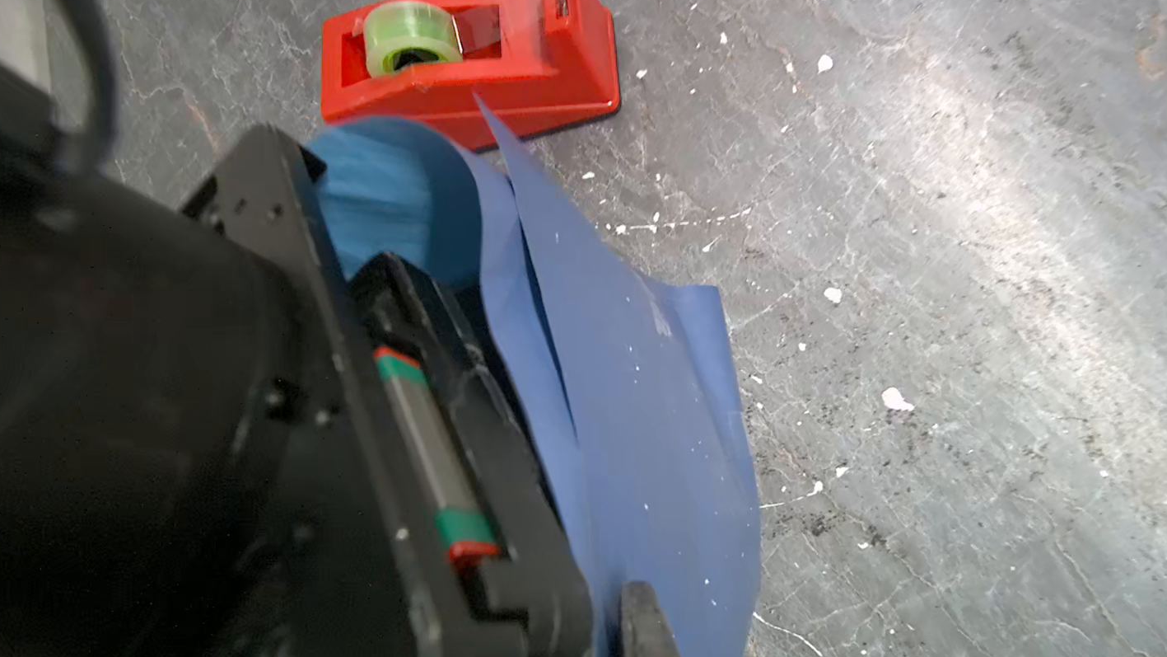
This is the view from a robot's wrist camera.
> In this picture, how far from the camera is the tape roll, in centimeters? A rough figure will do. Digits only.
27
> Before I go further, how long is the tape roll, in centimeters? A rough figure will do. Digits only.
5
